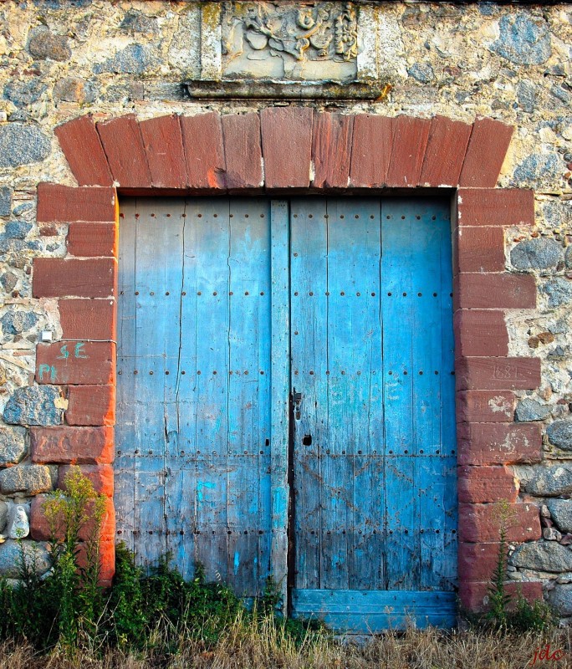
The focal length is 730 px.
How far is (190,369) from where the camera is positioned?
14.5 ft

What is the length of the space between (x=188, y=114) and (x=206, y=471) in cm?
211

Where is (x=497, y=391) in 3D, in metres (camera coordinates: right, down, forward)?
(1.20, 0.33, 4.15)

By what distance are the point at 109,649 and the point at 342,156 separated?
2960mm

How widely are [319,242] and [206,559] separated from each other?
2014 mm

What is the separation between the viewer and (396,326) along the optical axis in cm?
445

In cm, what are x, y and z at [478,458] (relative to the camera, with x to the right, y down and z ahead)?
(108, 70, 411)

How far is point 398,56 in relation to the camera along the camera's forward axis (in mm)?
4383

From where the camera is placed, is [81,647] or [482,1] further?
[482,1]

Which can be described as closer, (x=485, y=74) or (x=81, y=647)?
(x=81, y=647)

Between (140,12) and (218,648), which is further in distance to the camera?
(140,12)

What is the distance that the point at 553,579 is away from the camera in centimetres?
406

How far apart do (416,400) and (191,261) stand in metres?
1.61

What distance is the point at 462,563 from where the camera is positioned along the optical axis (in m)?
4.11

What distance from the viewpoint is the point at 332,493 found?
14.3 ft

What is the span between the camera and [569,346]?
4191 millimetres

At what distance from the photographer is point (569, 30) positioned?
441cm

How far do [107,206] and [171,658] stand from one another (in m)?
2.48

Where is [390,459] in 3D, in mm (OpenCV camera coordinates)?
(620, 744, 4352)

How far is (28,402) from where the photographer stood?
4094mm

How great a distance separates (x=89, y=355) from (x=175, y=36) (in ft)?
6.44
